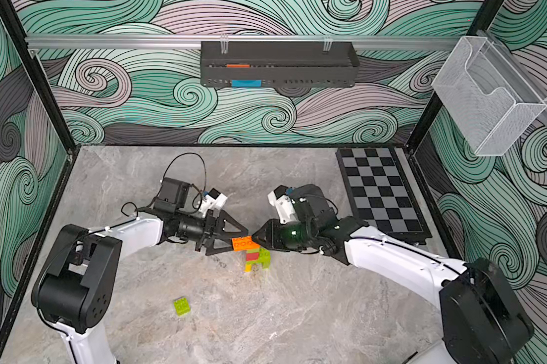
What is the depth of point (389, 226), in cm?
98.8
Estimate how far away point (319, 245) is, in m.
0.66
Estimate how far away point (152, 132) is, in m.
1.24
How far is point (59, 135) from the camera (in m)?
1.20
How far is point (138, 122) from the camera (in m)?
1.23
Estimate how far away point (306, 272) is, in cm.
94.3
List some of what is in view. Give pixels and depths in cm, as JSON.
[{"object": "black checkerboard", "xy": [382, 193], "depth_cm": 106.2}, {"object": "clear plastic bin", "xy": [490, 102], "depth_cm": 78.7}]
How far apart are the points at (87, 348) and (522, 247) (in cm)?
93.8
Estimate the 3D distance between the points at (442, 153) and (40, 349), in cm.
122.4
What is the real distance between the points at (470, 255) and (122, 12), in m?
1.15
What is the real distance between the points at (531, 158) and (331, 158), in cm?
52.8
